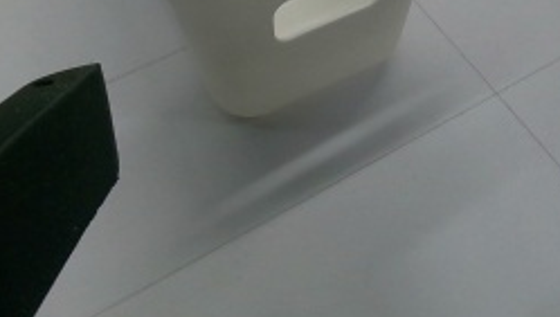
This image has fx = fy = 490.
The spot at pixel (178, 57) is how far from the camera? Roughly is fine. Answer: 23cm or so.
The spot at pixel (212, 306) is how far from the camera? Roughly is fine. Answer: 18cm or so.
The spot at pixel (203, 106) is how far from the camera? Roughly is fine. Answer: 22cm or so.
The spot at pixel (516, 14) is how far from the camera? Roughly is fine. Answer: 22cm or so.
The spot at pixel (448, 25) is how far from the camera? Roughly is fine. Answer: 22cm or so.
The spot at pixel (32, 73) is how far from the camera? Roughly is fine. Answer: 23cm or so.
